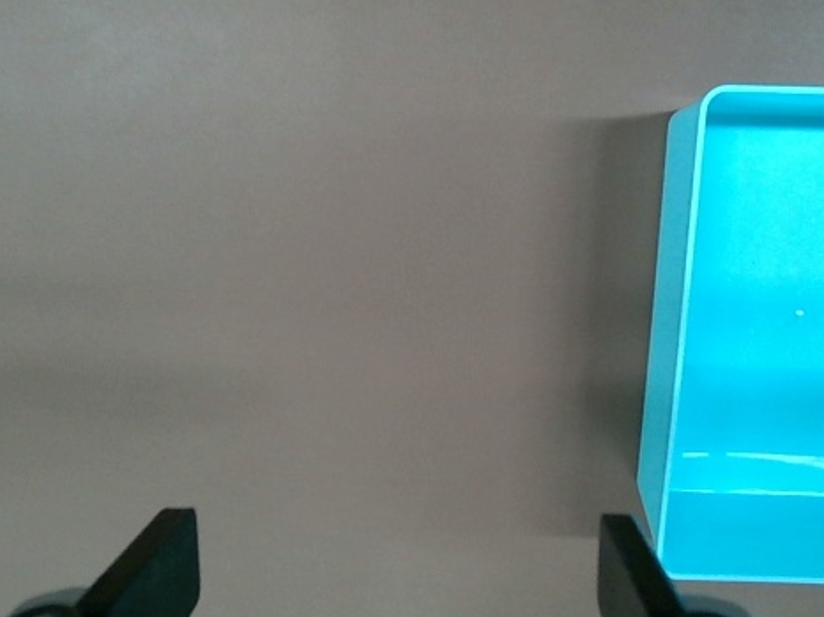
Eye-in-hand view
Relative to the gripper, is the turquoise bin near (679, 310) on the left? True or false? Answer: False.
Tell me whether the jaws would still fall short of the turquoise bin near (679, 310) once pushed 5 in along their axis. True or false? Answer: True.
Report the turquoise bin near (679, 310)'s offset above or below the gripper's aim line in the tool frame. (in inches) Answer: Up 0.4 in.
